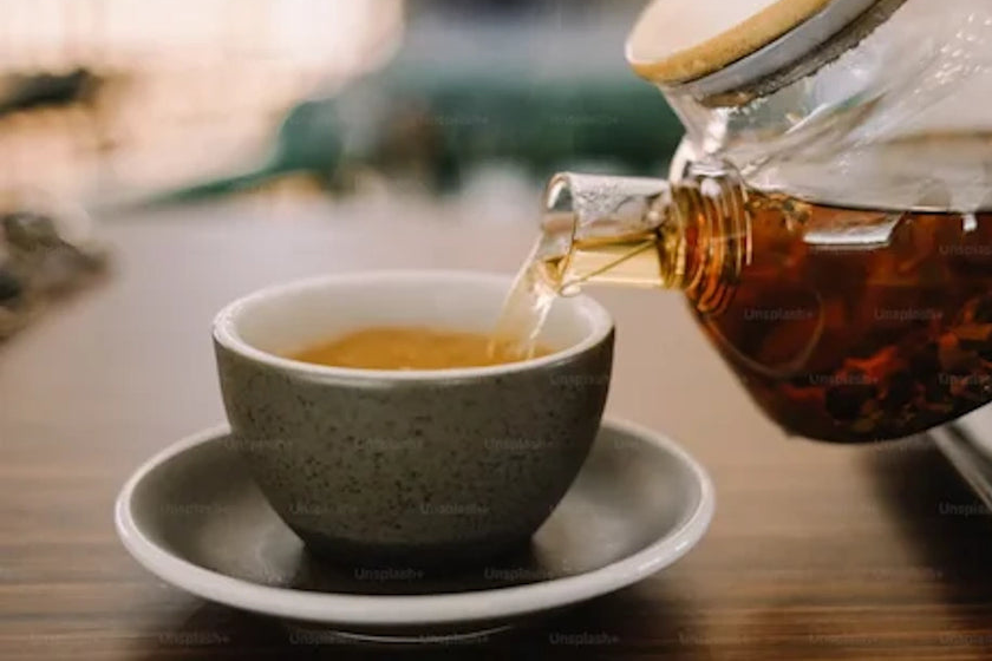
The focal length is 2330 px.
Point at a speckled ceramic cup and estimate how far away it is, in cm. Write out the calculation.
Location: (408, 419)
Edge pixels: (224, 400), (592, 436)
Span in pixels = sqrt((592 - 224)^2 + (436 - 400)^2) = 370 px
Real span: about 9.0 cm
Distance from the camera = focal length * real span / span in pixels = 2330 * 9.0 / 370 = 56.7 cm
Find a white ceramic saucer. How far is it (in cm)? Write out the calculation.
Location: (302, 591)
Edge pixels: (131, 549), (703, 534)
Span in pixels = sqrt((703 - 131)^2 + (549 - 534)^2) = 572 px
Real span: about 14.5 cm
Distance from the camera = focal length * real span / span in pixels = 2330 * 14.5 / 572 = 59.1 cm
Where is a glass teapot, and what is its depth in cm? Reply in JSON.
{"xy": [885, 162], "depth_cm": 62.1}
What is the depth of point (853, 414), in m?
0.62
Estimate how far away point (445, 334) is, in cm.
63.7
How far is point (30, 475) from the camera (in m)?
0.65
